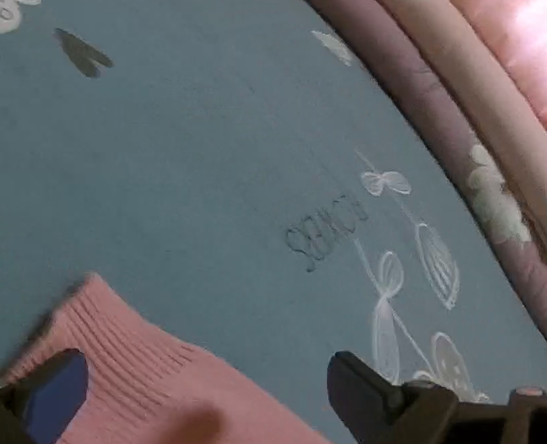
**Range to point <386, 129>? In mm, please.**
639 mm.

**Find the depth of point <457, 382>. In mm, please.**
382 mm.

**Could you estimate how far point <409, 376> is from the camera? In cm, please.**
32 cm.

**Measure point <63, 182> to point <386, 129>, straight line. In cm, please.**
51 cm.

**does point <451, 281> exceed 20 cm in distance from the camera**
Yes.

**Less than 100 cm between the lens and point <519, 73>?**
No.

